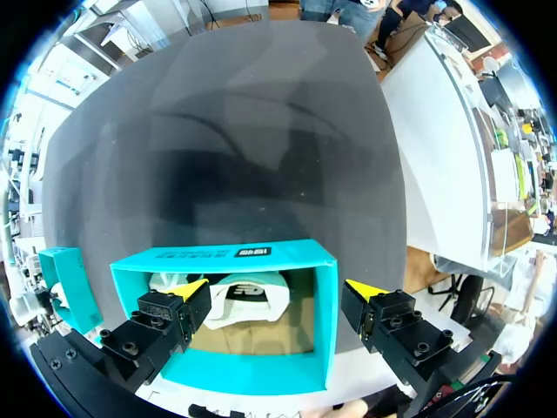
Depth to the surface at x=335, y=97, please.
34.2 cm
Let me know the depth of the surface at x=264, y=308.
28.7 cm
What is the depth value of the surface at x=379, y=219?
35.5 cm
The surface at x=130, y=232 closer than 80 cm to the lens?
yes
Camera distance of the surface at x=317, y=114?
34.4 cm
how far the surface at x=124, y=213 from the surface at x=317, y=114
51.7 cm
